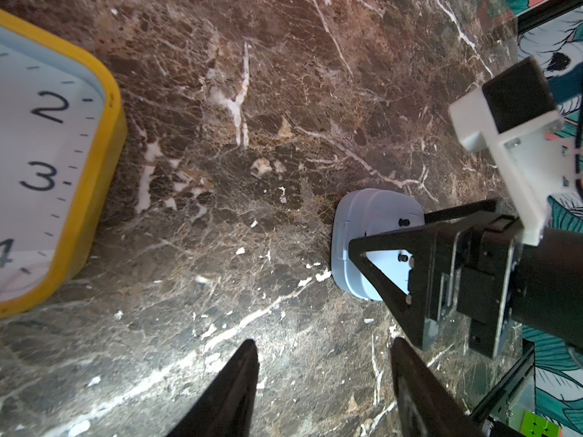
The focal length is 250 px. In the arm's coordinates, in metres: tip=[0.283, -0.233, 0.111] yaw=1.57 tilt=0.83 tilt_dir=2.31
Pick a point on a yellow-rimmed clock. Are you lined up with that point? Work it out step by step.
Yellow-rimmed clock: pixel (35, 169)
Going straight down, the gripper lands at: (235, 295)
Offset right in the picture ~ -0.088 m
Offset up in the picture ~ 0.066 m
Picture right, in the arm's axes = (cos(yaw), sin(yaw)) = (cos(1.57), sin(1.57)) = (0.001, 1.000)
Picture up, in the arm's axes = (-sin(yaw), cos(yaw)) = (-1.000, 0.001)
Move = offset right * picture right + offset up * picture up = -0.088 * (0.001, 1.000) + 0.066 * (-1.000, 0.001) = (-0.066, -0.088) m
New position = tip + move = (0.283, -0.233) + (-0.066, -0.088) = (0.217, -0.321) m
Length of the move = sqrt((-0.066)**2 + (-0.088)**2) = 0.110 m
Lined up (within 0.02 m)? 0.110 >= 0.02, so no
